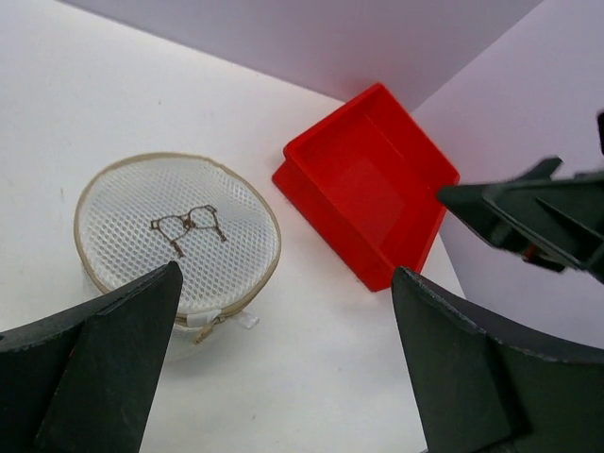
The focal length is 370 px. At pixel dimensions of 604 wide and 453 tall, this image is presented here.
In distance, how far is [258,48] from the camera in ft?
2.197

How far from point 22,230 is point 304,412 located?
0.373 metres

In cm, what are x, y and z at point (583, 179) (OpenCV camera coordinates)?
(19.0, -3.3, 24.5)

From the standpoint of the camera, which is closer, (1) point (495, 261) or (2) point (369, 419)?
(2) point (369, 419)

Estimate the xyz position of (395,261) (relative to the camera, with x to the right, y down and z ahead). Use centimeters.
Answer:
(17.1, 5.9, 66.2)

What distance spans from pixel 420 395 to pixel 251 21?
2.145 feet

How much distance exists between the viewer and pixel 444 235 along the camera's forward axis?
0.881m

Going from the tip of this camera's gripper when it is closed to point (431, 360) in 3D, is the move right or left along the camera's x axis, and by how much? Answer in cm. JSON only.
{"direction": "right", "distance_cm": 4.4}

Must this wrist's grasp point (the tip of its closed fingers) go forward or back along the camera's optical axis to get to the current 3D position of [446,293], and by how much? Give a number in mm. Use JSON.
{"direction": "back", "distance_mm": 36}

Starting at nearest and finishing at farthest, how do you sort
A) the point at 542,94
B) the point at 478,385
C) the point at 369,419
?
the point at 478,385 < the point at 369,419 < the point at 542,94

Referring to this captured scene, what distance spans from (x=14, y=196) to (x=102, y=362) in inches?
15.00

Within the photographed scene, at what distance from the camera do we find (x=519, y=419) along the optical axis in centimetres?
6.4

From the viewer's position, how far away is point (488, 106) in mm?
815

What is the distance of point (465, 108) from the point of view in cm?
85.9

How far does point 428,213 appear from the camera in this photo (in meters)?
0.771

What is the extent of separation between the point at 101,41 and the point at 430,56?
640 millimetres

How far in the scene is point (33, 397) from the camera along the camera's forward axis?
0.224 ft

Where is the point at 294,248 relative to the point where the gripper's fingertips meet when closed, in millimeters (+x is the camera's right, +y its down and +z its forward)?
(-3, 12, 417)

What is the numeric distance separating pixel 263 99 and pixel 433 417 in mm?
662

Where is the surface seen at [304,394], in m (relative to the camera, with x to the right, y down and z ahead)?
(0.005, 0.209, 0.465)

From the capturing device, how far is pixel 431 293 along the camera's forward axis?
0.110m

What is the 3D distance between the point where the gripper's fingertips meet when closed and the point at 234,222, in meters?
0.178

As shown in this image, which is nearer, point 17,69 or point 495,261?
point 17,69

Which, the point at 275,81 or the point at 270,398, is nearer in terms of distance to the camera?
the point at 270,398

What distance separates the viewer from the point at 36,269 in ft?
1.175

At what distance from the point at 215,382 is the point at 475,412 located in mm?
379

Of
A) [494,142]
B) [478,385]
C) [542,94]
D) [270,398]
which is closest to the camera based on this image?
[478,385]
